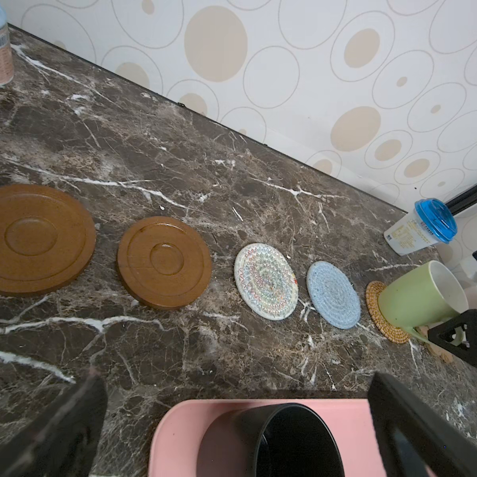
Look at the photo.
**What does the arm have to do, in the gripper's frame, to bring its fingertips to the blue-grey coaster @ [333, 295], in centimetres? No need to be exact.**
Shift 15 cm to the right, 18 cm down and 28 cm forward.

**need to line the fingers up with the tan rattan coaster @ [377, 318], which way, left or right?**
The answer is right.

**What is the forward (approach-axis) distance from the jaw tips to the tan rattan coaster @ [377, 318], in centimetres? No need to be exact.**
About 29 cm.

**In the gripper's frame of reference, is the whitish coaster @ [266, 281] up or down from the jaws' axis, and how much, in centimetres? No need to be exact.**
The up/down offset of the whitish coaster @ [266, 281] from the tool axis, in gripper coordinates, is 13 cm down.

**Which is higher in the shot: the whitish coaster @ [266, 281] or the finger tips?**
In the shot, the whitish coaster @ [266, 281] appears higher than the finger tips.

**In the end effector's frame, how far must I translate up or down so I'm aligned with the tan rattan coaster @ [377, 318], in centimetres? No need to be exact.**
It's 23 cm down in the gripper's frame.

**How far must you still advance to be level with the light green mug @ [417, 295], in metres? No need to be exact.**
Around 0.26 m to go.

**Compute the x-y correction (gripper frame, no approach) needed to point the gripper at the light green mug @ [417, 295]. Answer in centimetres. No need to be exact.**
The sideways and vertical offset from the gripper's axis to the light green mug @ [417, 295] is 27 cm to the right and 17 cm down.

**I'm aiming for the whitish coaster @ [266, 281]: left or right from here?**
Looks like right.

